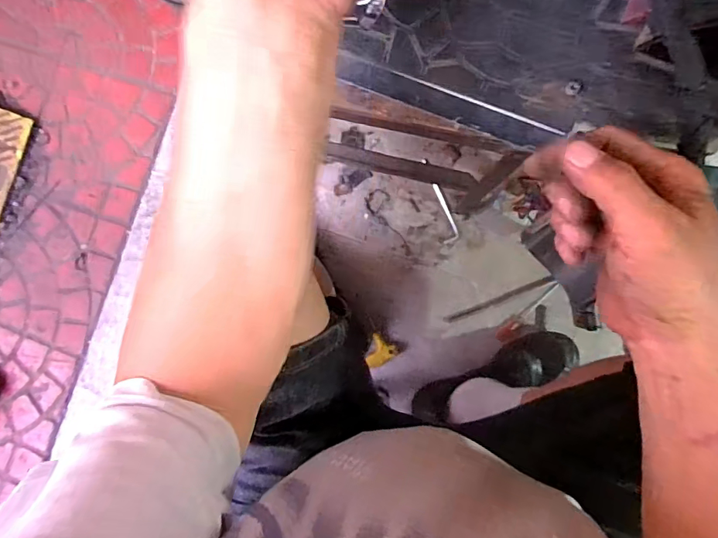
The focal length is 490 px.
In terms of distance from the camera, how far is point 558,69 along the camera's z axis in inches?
15.73

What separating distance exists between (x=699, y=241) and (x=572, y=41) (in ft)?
0.714

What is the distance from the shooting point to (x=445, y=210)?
0.864 m

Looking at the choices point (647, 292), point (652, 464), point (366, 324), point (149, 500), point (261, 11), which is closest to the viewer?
point (261, 11)

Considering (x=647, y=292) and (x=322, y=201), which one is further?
(x=322, y=201)

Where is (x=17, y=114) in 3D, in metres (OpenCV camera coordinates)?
(-0.631, -0.286, 0.873)

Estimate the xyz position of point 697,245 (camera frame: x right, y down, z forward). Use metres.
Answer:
(0.169, -0.012, 0.253)

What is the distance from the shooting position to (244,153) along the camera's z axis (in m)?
0.227

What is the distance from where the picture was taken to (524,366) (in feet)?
2.527

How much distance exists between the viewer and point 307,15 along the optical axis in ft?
0.678

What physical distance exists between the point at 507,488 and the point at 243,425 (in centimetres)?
22.8

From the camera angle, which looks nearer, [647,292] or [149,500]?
[149,500]

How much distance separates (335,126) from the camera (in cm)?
84.1

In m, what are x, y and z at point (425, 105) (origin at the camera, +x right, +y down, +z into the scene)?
(0.057, -0.140, 0.423)

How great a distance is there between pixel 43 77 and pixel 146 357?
0.875 meters

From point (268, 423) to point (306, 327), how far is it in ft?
0.279

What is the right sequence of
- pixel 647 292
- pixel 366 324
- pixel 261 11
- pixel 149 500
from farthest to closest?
1. pixel 366 324
2. pixel 647 292
3. pixel 149 500
4. pixel 261 11

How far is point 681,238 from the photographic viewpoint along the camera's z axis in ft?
0.821

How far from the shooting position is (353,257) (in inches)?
32.17

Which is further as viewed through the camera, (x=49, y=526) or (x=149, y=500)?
(x=149, y=500)

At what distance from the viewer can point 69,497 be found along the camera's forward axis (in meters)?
0.220

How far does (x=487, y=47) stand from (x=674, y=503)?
347mm

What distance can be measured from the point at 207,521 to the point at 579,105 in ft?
1.296
